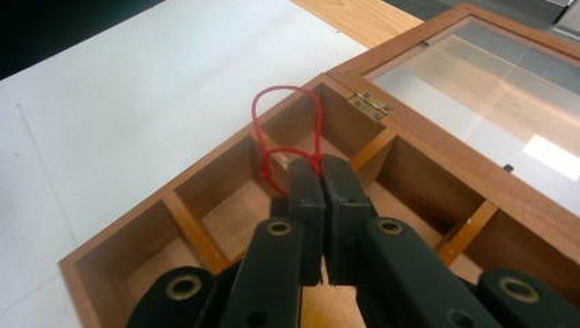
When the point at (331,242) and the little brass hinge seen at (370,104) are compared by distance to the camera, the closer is the point at (331,242).
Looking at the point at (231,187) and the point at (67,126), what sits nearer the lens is the point at (231,187).
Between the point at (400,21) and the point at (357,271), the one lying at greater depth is the point at (400,21).
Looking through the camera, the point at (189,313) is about 2.0 inches away.
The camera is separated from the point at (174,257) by 7.8 inches.
